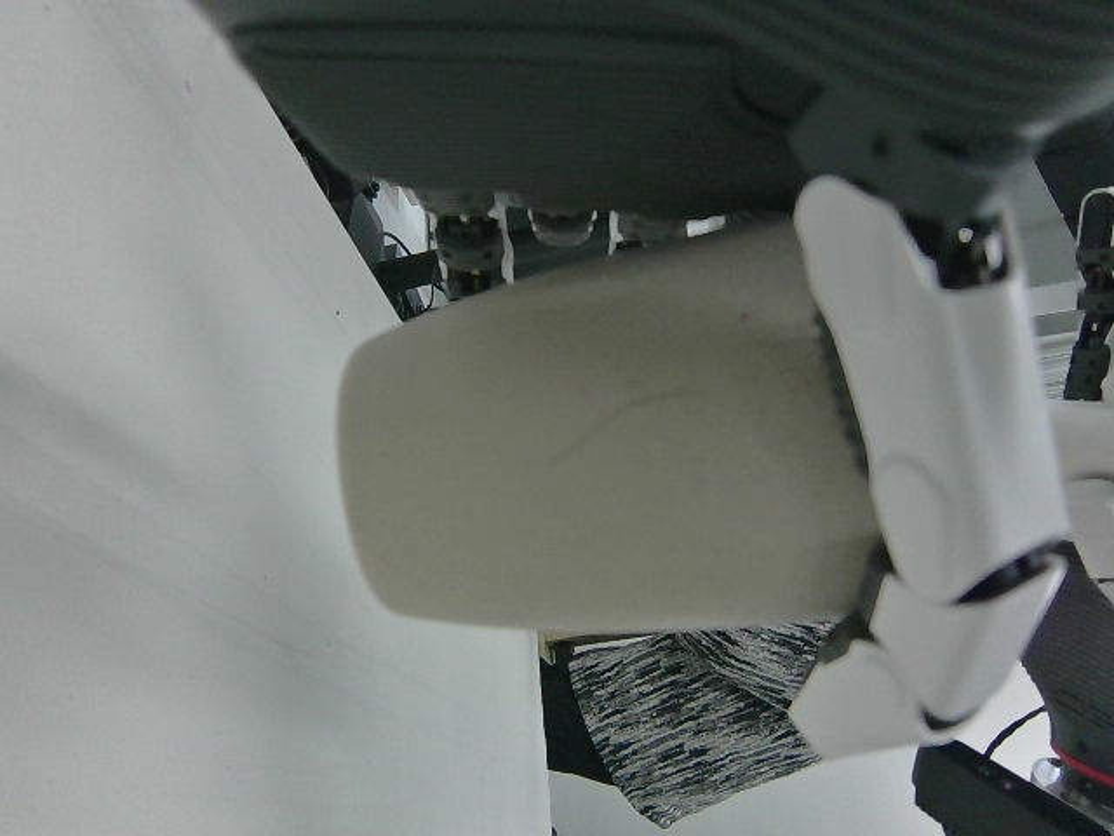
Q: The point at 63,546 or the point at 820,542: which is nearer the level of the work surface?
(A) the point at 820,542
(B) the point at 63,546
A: (B)
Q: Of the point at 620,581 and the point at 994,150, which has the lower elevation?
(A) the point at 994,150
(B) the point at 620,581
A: (B)
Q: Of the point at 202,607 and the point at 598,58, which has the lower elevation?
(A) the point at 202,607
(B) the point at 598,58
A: (A)
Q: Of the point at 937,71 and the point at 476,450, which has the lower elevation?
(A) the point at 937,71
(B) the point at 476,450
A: (B)
